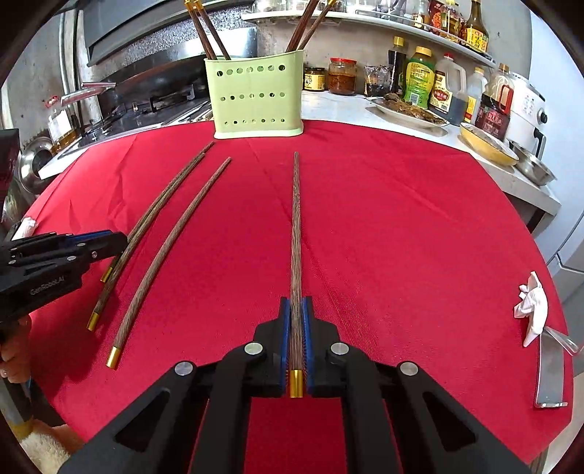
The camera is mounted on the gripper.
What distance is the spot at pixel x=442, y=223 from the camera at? 186 mm
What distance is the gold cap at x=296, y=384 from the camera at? 93 mm
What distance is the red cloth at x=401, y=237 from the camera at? 173 mm
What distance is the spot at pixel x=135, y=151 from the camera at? 315 mm
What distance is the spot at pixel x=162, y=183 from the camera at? 228 mm
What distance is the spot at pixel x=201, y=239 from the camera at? 170 mm
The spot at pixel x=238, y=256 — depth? 160 mm
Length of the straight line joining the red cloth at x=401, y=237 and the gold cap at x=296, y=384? 141 mm
